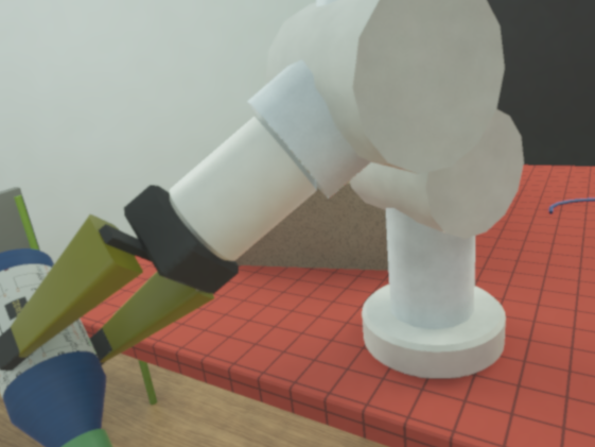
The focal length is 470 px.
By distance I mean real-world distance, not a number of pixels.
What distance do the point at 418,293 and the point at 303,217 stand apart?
0.248 metres

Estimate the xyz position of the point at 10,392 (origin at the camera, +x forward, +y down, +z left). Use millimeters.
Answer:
(272, 97, 164)

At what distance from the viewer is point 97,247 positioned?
9.85 inches

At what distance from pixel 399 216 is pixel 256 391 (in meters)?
0.213

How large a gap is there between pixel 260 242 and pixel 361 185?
0.270 metres

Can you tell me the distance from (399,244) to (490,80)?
17.6 centimetres

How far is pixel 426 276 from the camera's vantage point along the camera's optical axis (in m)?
0.398

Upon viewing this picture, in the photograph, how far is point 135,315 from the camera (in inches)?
12.83

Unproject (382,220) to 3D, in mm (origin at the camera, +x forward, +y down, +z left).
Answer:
(591, -4, -109)

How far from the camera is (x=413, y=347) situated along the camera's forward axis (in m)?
0.397

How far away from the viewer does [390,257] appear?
424mm

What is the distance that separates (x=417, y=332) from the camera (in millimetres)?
411

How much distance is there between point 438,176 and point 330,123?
0.395 feet

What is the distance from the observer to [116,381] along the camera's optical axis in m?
1.951

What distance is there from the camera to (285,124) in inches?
10.06

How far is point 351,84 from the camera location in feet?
0.734

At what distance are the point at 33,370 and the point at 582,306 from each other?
498 millimetres

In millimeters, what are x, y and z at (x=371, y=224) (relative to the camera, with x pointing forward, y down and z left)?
(597, 1, -96)
